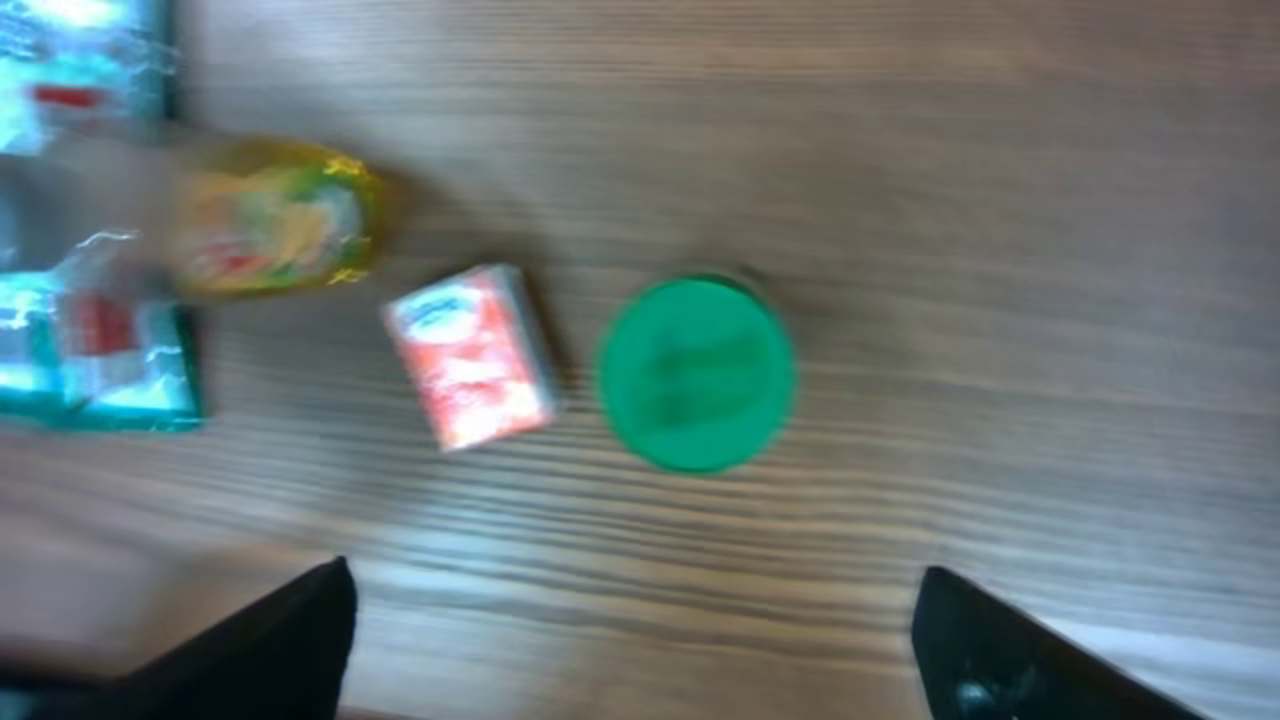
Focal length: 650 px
### Tell me how wide the green lid is. A rough figure will do.
~6 centimetres

### Please tell me the depth of the green lid as seen from the camera. A rough figure will do.
~21 centimetres

